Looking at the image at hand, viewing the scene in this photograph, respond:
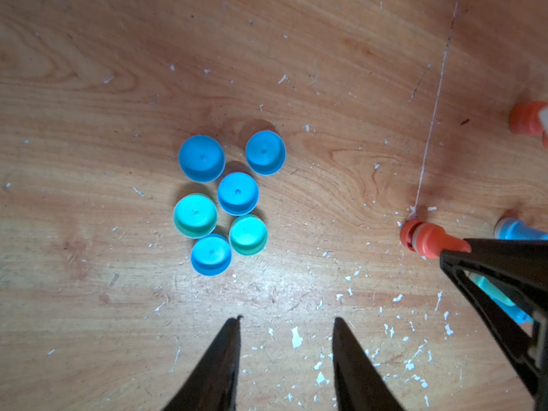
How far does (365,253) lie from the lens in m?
0.194

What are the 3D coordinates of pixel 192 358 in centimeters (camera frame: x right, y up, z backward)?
(-6.0, -10.7, -17.9)

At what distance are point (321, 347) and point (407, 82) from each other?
216 millimetres

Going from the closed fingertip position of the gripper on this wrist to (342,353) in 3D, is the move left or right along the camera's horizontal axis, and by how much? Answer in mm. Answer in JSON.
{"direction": "right", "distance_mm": 18}

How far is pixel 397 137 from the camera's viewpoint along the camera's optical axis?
0.573ft

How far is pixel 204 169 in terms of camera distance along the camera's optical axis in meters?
0.145

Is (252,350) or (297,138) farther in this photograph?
(252,350)

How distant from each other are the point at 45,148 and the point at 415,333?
12.79 inches

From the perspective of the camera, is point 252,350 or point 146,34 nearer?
point 146,34

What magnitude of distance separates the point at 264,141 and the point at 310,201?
2.12 inches

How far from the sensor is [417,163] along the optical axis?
7.28 inches

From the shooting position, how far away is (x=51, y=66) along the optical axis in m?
0.119

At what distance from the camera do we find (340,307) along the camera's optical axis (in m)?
0.201

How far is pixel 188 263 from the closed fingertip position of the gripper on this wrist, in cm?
8.9

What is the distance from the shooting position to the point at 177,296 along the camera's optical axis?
0.539ft

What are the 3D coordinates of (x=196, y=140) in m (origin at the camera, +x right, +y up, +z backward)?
(-0.045, 0.036, -0.136)

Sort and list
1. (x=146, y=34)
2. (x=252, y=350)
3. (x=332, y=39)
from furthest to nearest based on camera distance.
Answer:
(x=252, y=350) → (x=332, y=39) → (x=146, y=34)

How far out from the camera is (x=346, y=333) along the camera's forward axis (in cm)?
8.3

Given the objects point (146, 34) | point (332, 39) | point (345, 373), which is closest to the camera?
point (345, 373)

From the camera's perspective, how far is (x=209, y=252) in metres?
0.160

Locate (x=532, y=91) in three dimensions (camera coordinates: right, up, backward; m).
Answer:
(0.235, 0.097, -0.196)

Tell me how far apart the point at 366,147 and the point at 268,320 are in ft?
0.485

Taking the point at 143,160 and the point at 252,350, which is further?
the point at 252,350

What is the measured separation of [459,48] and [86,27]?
0.805ft

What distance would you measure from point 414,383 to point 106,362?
0.296 metres

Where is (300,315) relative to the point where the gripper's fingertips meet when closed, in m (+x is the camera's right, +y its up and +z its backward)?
(0.019, -0.038, -0.097)

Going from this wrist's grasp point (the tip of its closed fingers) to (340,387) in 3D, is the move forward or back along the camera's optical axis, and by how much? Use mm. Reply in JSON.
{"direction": "back", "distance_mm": 21}
